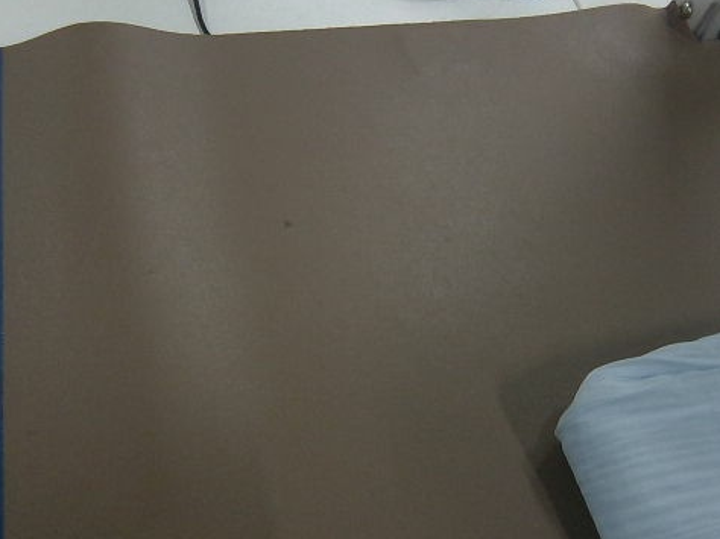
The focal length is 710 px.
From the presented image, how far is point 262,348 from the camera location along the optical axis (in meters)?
0.28

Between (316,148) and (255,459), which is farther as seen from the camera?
(316,148)

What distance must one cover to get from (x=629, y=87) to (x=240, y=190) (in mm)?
216

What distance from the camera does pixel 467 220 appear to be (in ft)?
1.05

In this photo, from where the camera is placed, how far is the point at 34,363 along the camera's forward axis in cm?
25.9

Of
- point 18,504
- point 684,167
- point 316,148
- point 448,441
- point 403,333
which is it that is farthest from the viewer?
point 684,167

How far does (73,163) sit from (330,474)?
173 millimetres

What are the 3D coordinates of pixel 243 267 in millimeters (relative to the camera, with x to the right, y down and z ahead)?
(-48, -1, 292)

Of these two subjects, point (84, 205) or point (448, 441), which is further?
point (84, 205)

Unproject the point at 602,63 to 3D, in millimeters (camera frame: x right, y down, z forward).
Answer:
(131, -111, 386)

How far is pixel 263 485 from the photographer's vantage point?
0.818 feet

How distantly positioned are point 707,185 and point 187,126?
25.3cm

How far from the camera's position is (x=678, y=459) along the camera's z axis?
275 millimetres

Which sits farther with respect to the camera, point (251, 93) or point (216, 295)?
point (251, 93)

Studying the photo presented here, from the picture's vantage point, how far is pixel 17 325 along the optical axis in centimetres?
26.6

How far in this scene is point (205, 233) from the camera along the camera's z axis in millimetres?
298

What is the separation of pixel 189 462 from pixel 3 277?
4.16 inches

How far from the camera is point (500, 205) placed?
0.33 metres

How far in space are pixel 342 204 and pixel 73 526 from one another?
167 millimetres

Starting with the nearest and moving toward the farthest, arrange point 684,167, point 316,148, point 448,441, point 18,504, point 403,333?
point 18,504 < point 448,441 < point 403,333 < point 316,148 < point 684,167

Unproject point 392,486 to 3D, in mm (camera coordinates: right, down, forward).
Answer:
(12, 79, 256)

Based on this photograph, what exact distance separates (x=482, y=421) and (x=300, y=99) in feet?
0.57

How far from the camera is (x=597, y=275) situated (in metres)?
0.32
